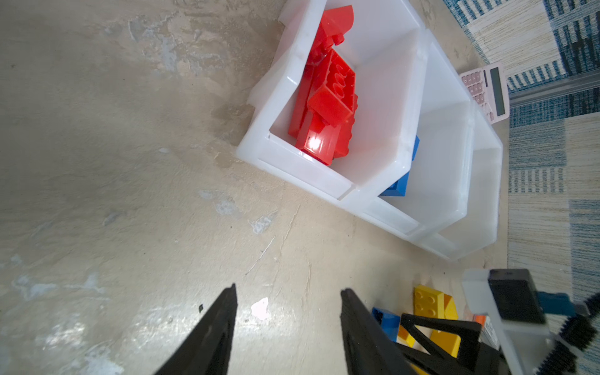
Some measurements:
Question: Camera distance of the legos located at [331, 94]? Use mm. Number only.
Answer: 153

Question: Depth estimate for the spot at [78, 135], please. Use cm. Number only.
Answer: 13.1

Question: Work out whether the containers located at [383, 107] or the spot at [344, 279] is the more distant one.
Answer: spot at [344, 279]

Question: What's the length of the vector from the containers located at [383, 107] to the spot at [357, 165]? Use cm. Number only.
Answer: 5.9

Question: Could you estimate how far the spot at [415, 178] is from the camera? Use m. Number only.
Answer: 0.278

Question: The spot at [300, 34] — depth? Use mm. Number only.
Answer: 129

